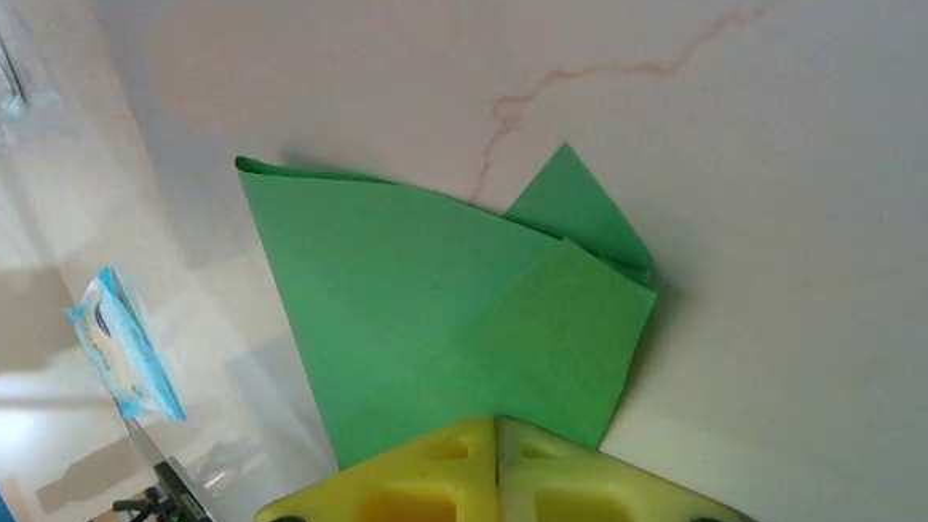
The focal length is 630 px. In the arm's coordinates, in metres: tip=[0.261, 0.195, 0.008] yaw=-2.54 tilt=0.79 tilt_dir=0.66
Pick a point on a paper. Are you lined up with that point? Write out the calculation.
Paper: pixel (438, 310)
Going straight down, the gripper lands at: (506, 442)
Error right in the image ≈ -0.012 m
Error up in the image ≈ 0.019 m
Image right, in the arm's axes = (cos(yaw), sin(yaw)) = (cos(-2.54), sin(-2.54)) = (-0.824, -0.566)
Image up, in the arm's axes = (-sin(yaw), cos(yaw)) = (0.566, -0.824)
Move = error right × image right + error up × image up = -0.012 × (-0.824, -0.566) + 0.019 × (0.566, -0.824) = (0.021, -0.009) m
New position = tip + move = (0.261, 0.195) + (0.021, -0.009) = (0.282, 0.186) m
Distance to move = √(0.021² + (-0.009)²) = 0.023 m
Lined up (within 0.02 m)? 0.023 ≥ 0.02, so no
